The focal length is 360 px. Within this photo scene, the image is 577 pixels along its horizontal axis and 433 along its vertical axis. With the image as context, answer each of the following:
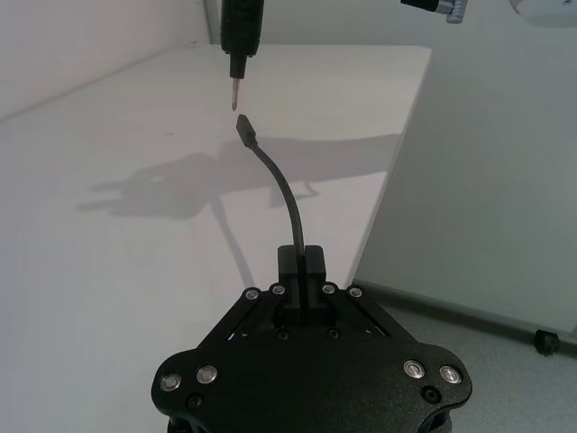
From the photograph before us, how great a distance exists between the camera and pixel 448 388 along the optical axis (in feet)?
0.316

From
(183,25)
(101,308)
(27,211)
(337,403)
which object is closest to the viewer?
(337,403)

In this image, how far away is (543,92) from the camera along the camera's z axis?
0.609 m

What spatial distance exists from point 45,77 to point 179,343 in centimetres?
52.0

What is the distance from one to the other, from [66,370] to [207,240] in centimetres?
10.8

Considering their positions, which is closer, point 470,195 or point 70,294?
point 70,294

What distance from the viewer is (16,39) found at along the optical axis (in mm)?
467

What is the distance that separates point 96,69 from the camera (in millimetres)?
587

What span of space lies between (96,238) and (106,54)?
481 mm

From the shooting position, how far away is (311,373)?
102mm

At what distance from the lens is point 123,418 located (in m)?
0.154

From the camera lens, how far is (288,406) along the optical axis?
9.3cm

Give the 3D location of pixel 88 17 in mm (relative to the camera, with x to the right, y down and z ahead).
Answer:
(-315, -317, 555)

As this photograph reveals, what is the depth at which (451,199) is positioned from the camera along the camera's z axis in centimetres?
79.4

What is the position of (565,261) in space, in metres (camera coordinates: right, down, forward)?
(0.616, 0.095, 0.777)

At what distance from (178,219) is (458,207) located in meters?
0.709

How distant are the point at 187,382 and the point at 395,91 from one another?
43.2 cm

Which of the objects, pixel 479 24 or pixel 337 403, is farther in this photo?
pixel 479 24

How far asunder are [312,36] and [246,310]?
674 millimetres

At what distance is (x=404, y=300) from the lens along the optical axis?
108.4cm

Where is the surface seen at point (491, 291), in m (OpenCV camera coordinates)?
(0.523, 0.189, 0.901)

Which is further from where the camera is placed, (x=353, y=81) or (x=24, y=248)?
(x=353, y=81)

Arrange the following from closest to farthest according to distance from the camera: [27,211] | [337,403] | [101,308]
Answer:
[337,403] < [101,308] < [27,211]
